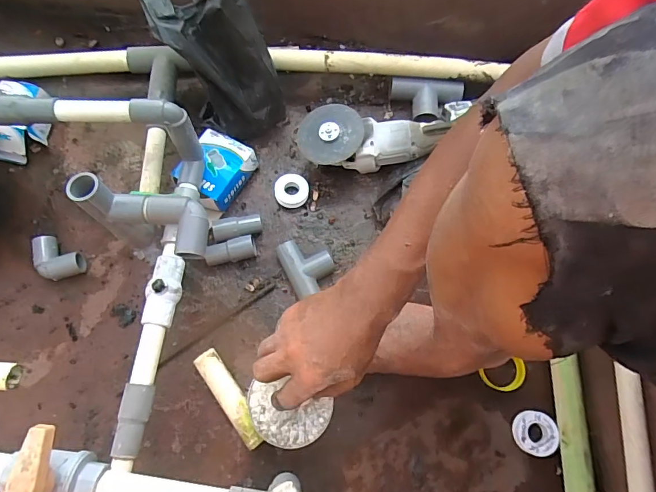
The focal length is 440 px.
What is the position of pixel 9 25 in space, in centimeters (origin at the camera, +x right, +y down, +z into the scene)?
(-62.9, -43.5, 80.8)

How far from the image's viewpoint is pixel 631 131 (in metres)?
0.143

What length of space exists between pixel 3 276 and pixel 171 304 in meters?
0.311

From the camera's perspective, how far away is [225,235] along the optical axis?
636 millimetres

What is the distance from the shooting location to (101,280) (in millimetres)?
635

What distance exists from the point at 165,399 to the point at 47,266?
0.258m

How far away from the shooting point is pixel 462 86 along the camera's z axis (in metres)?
0.698

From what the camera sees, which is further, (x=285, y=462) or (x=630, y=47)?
(x=285, y=462)

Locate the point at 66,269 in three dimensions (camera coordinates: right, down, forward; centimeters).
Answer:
(-37.9, 3.3, 61.3)

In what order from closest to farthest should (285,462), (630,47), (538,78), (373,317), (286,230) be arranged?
(630,47)
(538,78)
(373,317)
(285,462)
(286,230)

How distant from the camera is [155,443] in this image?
0.578 m

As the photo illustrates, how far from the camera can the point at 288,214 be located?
0.672 metres

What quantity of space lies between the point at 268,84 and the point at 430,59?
0.845 feet

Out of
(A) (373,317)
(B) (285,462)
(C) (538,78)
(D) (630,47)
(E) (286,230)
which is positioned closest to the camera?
(D) (630,47)

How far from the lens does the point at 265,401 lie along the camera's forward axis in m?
0.519

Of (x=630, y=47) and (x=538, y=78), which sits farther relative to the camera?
(x=538, y=78)

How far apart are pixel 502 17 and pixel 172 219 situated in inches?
23.48

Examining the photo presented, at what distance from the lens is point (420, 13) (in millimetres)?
689

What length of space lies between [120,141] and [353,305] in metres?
0.519

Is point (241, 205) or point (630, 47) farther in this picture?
point (241, 205)

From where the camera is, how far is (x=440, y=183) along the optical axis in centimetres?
38.8

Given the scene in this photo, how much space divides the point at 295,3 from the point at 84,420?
691 millimetres

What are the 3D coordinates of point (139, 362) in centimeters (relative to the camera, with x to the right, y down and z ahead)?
(-22.1, 13.6, 50.6)
